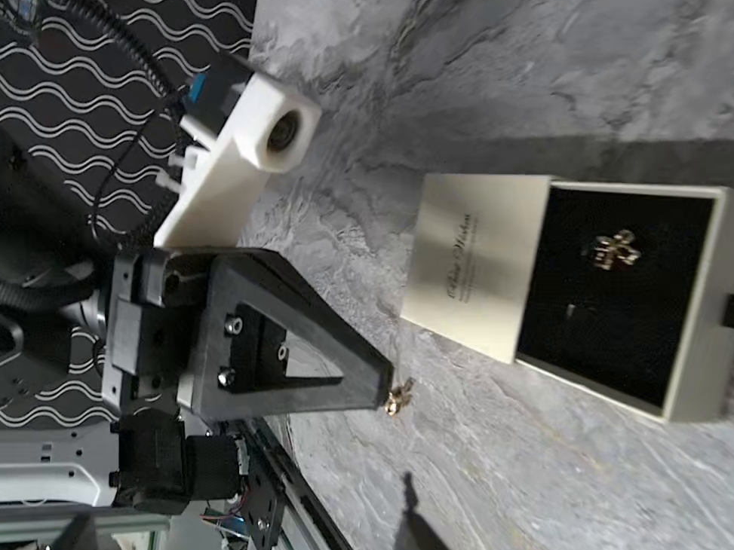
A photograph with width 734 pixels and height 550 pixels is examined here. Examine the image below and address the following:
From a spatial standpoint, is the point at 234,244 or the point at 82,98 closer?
the point at 234,244

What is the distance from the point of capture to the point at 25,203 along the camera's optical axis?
213 mm

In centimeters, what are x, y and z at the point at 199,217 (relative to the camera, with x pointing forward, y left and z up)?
(22.1, 7.8, 2.5)

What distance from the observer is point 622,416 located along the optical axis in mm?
242

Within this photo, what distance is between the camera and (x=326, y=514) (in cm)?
43.9

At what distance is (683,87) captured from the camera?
23.3cm

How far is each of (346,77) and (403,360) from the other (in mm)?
245

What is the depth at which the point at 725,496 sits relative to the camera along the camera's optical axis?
0.212 metres

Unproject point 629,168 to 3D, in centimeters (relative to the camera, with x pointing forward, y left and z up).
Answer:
(24.8, -10.7, 4.3)

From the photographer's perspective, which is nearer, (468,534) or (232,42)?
(468,534)

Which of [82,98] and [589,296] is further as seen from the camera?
[82,98]

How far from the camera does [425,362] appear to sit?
0.341 metres

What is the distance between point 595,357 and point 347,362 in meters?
0.099

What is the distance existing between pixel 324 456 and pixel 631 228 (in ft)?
0.981

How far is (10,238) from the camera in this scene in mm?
214

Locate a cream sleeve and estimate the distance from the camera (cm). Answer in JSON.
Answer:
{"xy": [465, 261], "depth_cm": 26.8}

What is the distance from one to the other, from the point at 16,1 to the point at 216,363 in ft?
1.694

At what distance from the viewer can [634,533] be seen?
235 mm
